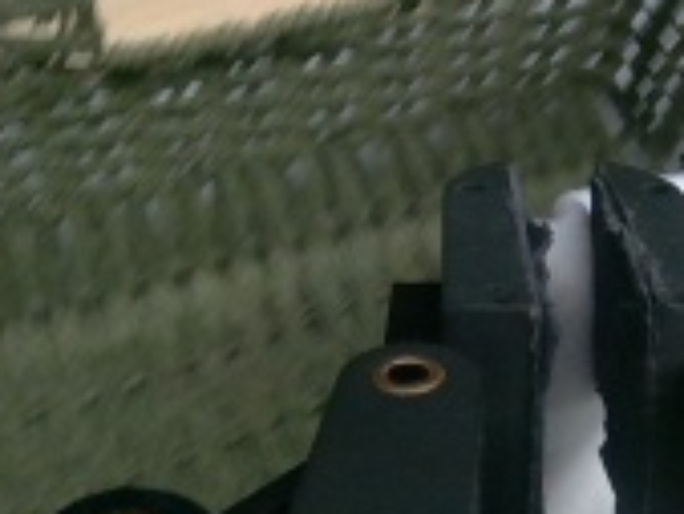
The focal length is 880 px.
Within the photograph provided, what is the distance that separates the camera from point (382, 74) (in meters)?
0.269

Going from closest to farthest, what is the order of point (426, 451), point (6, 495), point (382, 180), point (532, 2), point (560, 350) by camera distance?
point (426, 451), point (560, 350), point (6, 495), point (532, 2), point (382, 180)

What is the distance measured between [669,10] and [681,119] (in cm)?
3.6

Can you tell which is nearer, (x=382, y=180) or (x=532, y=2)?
(x=532, y=2)

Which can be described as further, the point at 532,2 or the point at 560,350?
the point at 532,2

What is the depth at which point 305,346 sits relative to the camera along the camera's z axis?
0.852ft

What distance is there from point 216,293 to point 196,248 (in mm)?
16

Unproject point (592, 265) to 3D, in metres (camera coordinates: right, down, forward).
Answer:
(0.028, 0.001, 0.095)

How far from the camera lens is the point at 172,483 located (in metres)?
0.240

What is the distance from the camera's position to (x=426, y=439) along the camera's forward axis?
0.206 feet

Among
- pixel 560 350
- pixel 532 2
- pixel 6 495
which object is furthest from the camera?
pixel 532 2

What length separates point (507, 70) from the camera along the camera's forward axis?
0.941 feet

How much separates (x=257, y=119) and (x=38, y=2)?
3.04 inches

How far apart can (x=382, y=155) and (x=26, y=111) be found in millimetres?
108

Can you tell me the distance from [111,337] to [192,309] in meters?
0.023

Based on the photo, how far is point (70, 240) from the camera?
0.905ft

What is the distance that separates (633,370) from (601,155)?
22.9cm

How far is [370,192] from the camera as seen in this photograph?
11.21 inches

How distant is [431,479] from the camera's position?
0.059m

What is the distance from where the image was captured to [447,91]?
11.29 inches

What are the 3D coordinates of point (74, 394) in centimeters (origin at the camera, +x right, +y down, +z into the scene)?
(-7.0, 3.6, 25.2)

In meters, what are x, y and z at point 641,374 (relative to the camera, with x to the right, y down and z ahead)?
(0.026, 0.010, 0.075)

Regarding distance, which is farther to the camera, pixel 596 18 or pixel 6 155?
pixel 596 18
